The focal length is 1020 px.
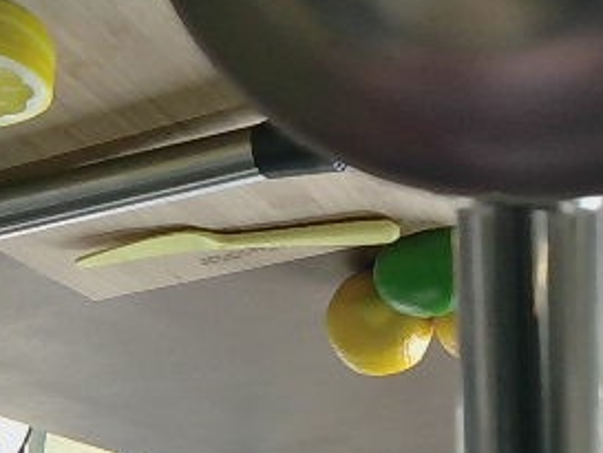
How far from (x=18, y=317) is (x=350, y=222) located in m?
0.277

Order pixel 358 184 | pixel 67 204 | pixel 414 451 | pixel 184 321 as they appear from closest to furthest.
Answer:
1. pixel 67 204
2. pixel 358 184
3. pixel 184 321
4. pixel 414 451

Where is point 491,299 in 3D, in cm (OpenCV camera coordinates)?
(2.0, 0.8, 10.8)

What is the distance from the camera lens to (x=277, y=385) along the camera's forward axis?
2.905ft

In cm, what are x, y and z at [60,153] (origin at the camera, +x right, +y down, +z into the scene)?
(-10.7, -3.3, 47.6)

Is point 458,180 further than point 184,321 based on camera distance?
No

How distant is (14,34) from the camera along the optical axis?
371mm

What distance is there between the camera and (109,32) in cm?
39.0

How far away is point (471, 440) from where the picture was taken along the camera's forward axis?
109mm

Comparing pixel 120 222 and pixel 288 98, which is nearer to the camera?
pixel 288 98

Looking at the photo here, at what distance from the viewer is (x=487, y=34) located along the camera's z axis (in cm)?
11.1

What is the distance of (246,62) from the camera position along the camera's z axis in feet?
0.418

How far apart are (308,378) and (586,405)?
2.549ft

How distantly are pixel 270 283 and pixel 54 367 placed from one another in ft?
0.753

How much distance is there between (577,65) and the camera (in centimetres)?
11.1

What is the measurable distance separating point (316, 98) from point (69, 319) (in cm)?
62.5

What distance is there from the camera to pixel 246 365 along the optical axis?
0.831 meters

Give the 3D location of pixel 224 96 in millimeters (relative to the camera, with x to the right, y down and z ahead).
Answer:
(-32, -55, 432)

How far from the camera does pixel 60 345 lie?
30.54 inches

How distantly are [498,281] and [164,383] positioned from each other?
2.556ft

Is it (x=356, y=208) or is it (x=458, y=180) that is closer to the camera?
(x=458, y=180)

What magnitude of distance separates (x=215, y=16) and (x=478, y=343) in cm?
5.2

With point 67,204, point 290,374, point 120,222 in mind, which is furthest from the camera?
point 290,374
